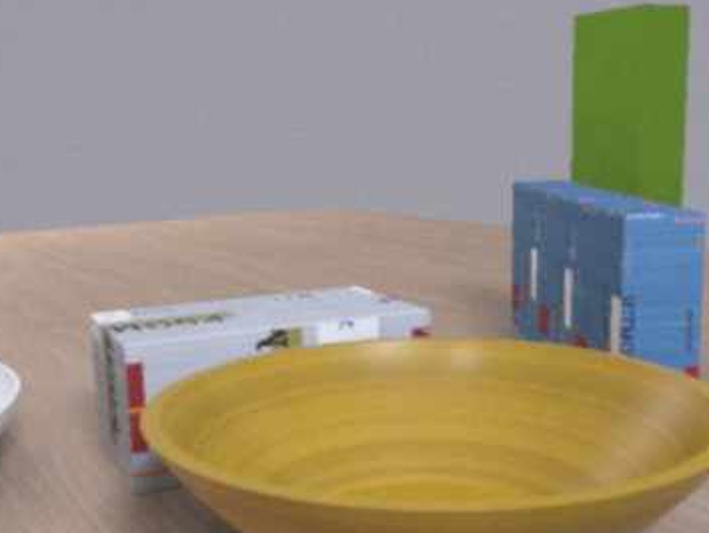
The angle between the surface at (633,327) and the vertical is 0°.
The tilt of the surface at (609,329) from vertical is 0°.
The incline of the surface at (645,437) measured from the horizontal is 49°.
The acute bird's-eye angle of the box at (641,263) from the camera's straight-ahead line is 2°.
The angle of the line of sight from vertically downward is 82°.
